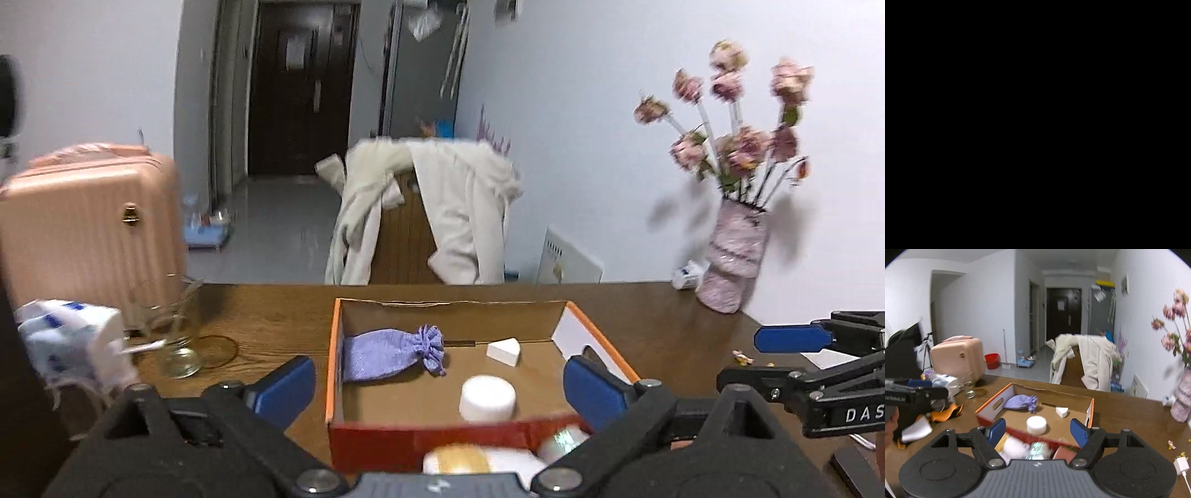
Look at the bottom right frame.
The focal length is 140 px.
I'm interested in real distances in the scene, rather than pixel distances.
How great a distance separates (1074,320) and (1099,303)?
6.206ft

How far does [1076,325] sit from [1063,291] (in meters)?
1.21

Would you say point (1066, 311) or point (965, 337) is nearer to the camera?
point (965, 337)

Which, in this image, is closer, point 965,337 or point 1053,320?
point 965,337

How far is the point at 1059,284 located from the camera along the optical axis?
145.07 inches

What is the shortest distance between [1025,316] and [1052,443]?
10.809 feet

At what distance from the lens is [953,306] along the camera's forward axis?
9.005 ft

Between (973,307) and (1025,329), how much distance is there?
4.578ft

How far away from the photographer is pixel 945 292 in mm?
2586

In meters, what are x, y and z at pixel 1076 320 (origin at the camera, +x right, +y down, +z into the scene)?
(1.222, -2.153, 4.135)

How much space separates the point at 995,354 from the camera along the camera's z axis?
3.00 m

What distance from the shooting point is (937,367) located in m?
0.64

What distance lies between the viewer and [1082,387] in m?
1.17

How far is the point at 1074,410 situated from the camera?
0.52 m

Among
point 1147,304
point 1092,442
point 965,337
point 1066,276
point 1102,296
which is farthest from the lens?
point 1066,276

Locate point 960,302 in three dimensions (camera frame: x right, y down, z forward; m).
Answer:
(-1.937, -2.097, 2.646)

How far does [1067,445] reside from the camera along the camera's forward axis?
30.3cm

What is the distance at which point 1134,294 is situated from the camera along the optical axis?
1.16 meters

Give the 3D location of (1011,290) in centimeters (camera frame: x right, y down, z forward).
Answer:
(-53.0, -189.5, 229.0)

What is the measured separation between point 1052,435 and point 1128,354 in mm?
1726

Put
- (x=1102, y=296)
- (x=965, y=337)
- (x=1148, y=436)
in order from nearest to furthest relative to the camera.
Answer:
(x=1148, y=436) → (x=965, y=337) → (x=1102, y=296)

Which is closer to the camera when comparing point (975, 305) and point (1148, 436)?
point (1148, 436)

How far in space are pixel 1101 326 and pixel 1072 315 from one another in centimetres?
188.2
